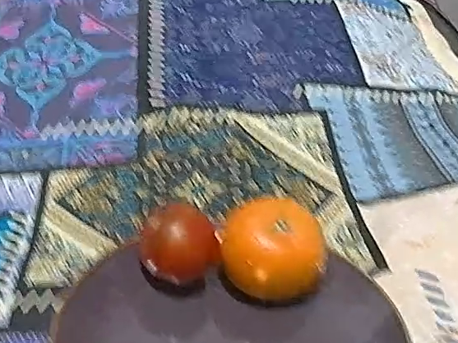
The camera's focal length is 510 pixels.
Input: When the red tomato near x=177, y=241 is pulled away from the orange near x=275, y=249, which side of the red tomato near x=177, y=241 goes last, left or right?
Output: right
Input: If you scanned the image starting at its right edge, which would you reach last, the orange near x=275, y=249 or the red tomato near x=177, y=241?
Output: the red tomato
